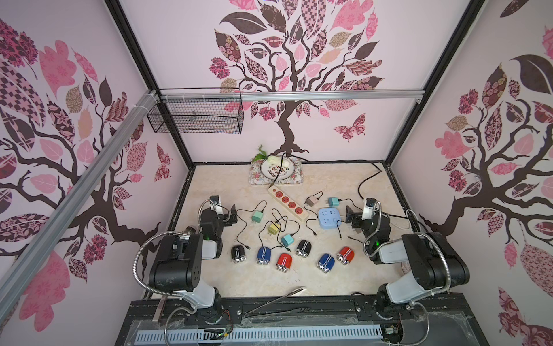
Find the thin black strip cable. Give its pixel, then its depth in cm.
(303, 161), 125.2 cm
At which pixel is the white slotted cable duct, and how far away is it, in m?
(329, 331), 0.719 m
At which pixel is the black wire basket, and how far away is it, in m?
(191, 111), 0.956 m
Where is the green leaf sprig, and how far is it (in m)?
(263, 155), 1.211 m
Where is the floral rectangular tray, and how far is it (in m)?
(256, 177), 1.159 m
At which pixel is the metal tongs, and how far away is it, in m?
(291, 293), 0.789 m
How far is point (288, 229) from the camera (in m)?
0.964
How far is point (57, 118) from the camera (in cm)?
52.6
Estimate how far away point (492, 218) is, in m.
0.671
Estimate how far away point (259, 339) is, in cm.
70.3
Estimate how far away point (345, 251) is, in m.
0.872
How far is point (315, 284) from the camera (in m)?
0.817
